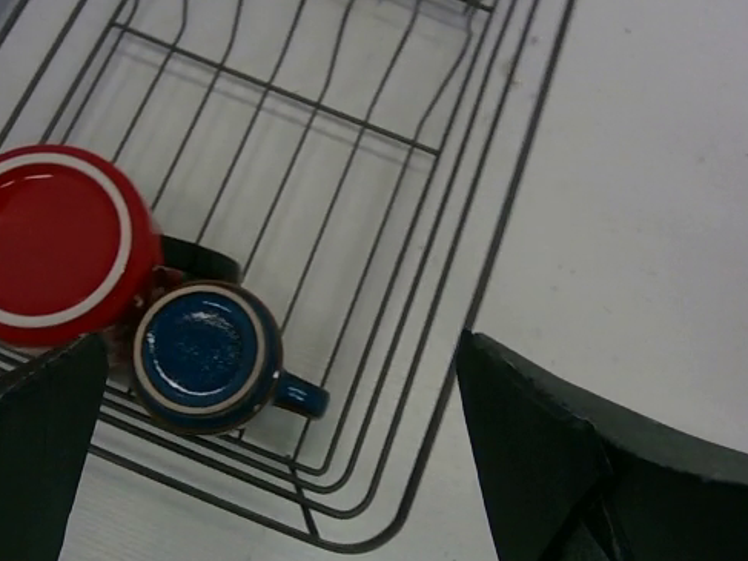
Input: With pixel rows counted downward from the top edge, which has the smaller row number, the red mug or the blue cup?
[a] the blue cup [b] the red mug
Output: b
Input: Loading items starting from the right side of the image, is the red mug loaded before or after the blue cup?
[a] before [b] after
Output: b
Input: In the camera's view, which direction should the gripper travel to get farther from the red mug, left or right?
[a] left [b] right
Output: b
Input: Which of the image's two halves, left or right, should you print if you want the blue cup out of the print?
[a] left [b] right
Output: b
